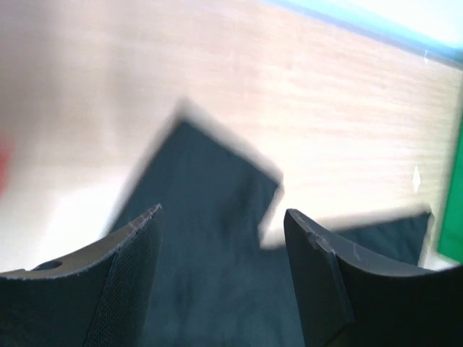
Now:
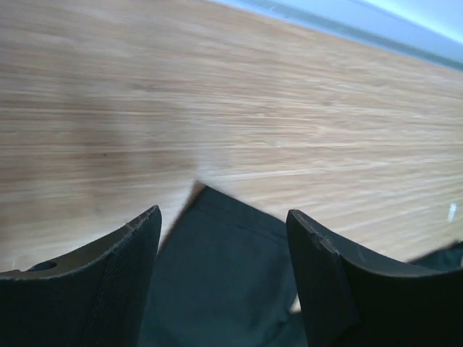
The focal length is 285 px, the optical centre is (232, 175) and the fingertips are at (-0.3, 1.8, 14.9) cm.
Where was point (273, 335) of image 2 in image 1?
[244, 246]
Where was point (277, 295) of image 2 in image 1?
[245, 209]
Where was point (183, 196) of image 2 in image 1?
[162, 116]
